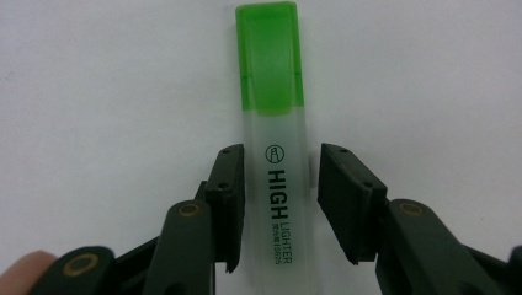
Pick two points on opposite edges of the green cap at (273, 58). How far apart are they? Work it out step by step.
Real span ≈ 2.4 cm
Edge pixels: (240, 61), (299, 57)
Span in pixels = √((299 − 240)² + (61 − 57)²) = 59 px
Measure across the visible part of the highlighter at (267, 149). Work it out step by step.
Real span ≈ 2.2 cm
Edge pixels: (245, 151), (305, 147)
Span in pixels = √((305 − 245)² + (151 − 147)²) = 60 px
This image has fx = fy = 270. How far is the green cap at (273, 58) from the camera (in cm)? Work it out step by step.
Distance from the camera = focal length × real span / span in pixels = 270 × 2.4 / 59 = 11.0 cm
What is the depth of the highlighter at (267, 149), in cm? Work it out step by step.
Distance from the camera = focal length × real span / span in pixels = 270 × 2.2 / 60 = 9.9 cm
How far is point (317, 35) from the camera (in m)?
0.118
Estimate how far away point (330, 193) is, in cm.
8.9
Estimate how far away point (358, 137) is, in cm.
12.1
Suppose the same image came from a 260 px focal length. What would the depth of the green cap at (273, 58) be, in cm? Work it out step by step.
Distance from the camera = focal length × real span / span in pixels = 260 × 2.4 / 59 = 10.6 cm
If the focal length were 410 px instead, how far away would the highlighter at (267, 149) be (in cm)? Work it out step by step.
Distance from the camera = focal length × real span / span in pixels = 410 × 2.2 / 60 = 15.0 cm
